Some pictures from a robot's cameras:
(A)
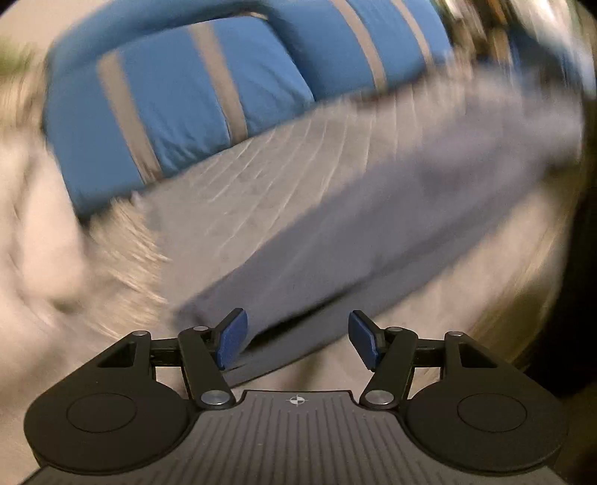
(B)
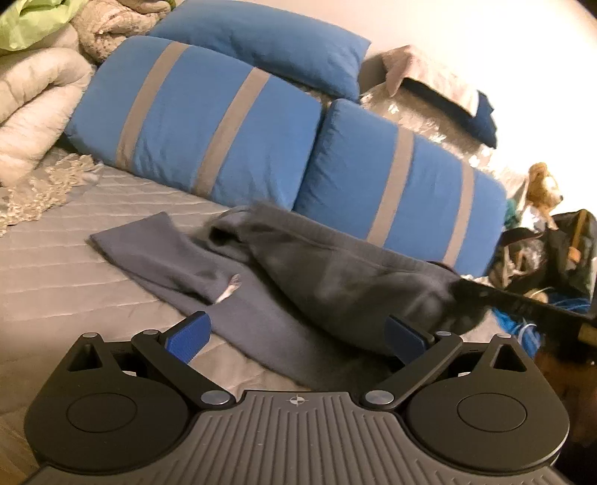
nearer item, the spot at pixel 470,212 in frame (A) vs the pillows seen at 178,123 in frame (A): The spot at pixel 470,212 in frame (A).
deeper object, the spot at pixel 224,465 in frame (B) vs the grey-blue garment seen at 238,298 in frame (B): The grey-blue garment seen at 238,298 in frame (B).
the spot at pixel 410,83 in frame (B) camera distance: 59 cm.
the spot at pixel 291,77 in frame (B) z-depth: 61 cm.
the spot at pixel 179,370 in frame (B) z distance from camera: 7 cm.
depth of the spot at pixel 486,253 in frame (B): 64 cm.
